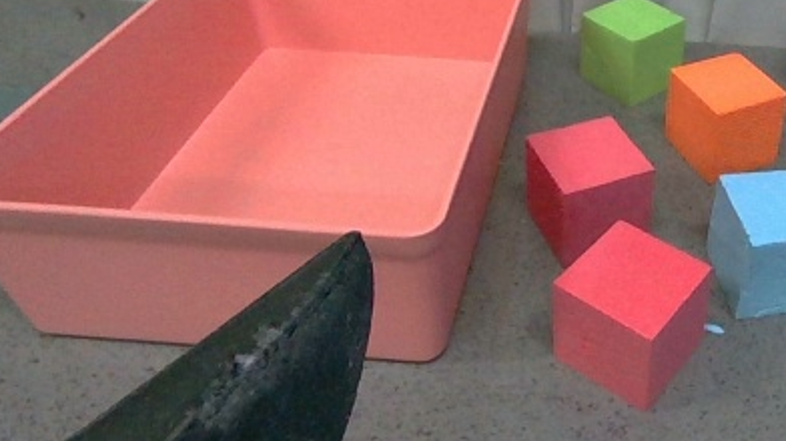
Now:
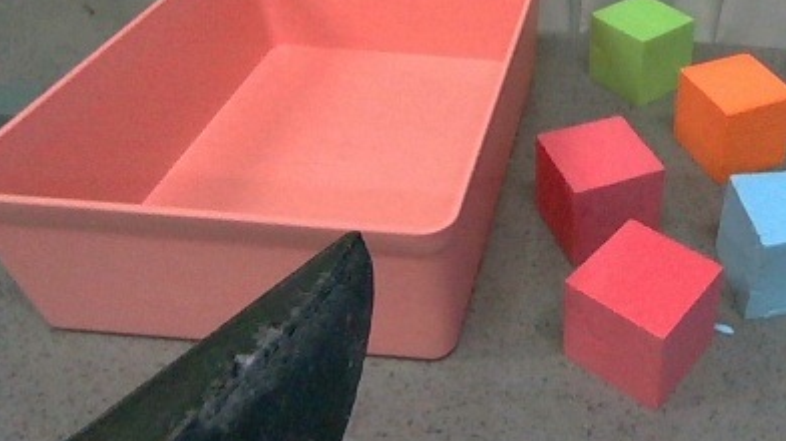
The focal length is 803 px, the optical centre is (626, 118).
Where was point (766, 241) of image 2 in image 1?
[756, 241]
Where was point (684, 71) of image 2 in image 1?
[675, 71]
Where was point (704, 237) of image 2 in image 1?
[694, 237]
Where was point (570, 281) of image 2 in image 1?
[559, 283]
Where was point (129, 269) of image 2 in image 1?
[116, 274]
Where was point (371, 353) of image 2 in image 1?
[366, 355]
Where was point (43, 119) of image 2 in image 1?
[29, 124]
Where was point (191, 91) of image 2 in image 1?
[181, 95]
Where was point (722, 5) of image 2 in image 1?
[714, 4]
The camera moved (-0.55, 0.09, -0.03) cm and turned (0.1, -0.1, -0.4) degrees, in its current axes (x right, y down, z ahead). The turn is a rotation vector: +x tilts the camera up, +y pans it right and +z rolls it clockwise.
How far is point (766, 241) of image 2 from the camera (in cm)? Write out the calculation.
In image 1: (756, 241)
Lens distortion: small
Without the rotation = (756, 241) rotated by (-0.1, 0.1, 0.4) degrees = (757, 243)
Parallax in x = 757 - 766 = -9 px, too small to triangulate
Estimated depth: about 42.6 cm
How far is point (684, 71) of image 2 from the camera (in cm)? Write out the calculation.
In image 1: (675, 71)
Lens distortion: small
Without the rotation = (675, 71) rotated by (-0.1, 0.1, 0.4) degrees = (677, 73)
Parallax in x = 677 - 684 = -7 px, too small to triangulate
Estimated depth: about 57.2 cm
